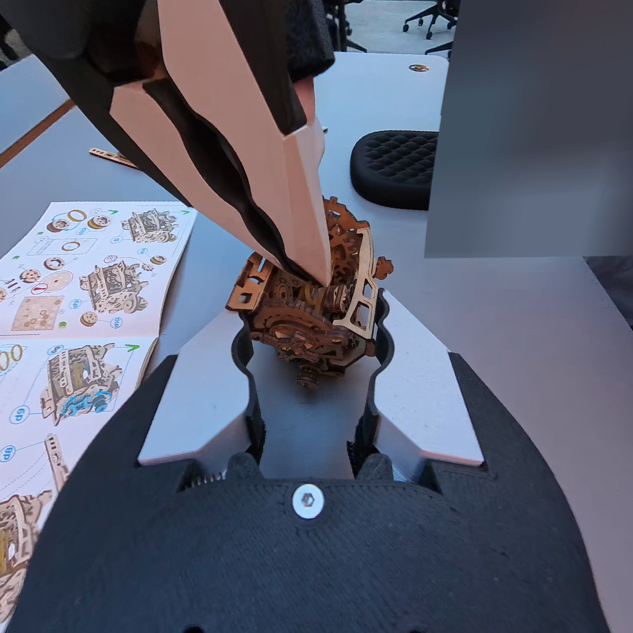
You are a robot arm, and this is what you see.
[INFO] depth at the instruction sheet at pixel (85, 291): 7.8 inches
[INFO] the grey table at pixel (497, 342) → the point at (411, 140) length: 9.7 inches
[INFO] camera depth of the loose wooden strip at pixel (109, 157): 11.7 inches
[INFO] Euclidean distance the loose wooden strip at pixel (109, 157) to the instruction sheet at pixel (85, 291): 7.8 inches
[INFO] estimated 3D distance, the point at (610, 561) to the point at (456, 433): 5.9 inches
[INFO] viewer distance to the grey table at pixel (497, 342): 7.4 inches
[INFO] camera-to-point at (456, 433) distance: 2.6 inches
